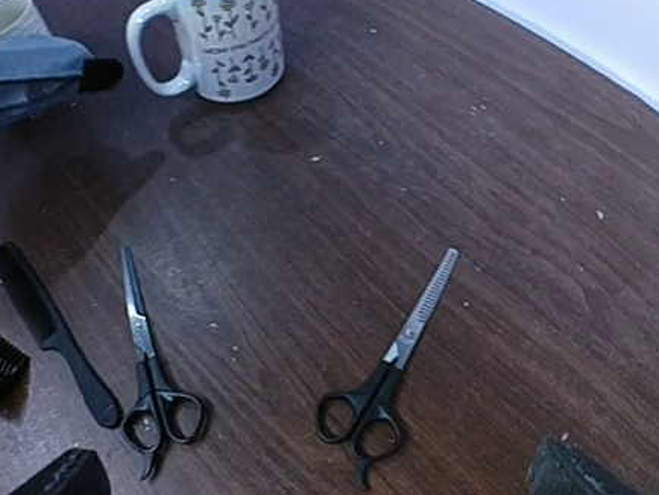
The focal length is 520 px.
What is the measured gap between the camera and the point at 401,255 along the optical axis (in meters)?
0.346

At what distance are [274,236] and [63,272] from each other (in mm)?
160

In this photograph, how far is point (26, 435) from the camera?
11.05 inches

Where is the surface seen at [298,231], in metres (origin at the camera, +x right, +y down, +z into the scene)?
(-0.022, -0.011, 0.358)

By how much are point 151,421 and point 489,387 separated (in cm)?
20.5

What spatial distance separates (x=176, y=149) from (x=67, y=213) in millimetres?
104

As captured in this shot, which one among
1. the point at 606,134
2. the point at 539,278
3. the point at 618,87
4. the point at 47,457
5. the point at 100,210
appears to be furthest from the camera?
the point at 618,87

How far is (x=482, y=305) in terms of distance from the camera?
1.063 ft

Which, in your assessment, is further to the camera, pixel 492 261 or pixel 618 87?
pixel 618 87

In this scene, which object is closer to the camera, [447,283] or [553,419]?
[553,419]

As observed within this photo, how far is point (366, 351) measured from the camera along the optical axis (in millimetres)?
312

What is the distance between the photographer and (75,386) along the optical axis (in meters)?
0.300

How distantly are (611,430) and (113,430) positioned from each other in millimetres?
306

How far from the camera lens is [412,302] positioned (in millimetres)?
328

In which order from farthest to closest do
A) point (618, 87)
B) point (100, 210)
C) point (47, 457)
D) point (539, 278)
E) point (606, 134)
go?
point (618, 87) > point (606, 134) > point (100, 210) > point (539, 278) > point (47, 457)

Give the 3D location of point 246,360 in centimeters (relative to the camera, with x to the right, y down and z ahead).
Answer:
(-5.0, 7.0, 31.0)

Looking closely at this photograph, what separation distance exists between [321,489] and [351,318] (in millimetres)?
108

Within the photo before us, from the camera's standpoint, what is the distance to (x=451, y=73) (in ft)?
1.455

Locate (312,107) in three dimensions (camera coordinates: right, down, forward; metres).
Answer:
(-0.015, -0.119, 0.425)

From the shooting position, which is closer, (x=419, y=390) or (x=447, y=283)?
(x=419, y=390)

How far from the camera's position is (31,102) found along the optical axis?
0.319 m

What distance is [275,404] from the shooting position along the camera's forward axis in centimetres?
29.5

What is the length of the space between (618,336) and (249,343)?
9.58 inches
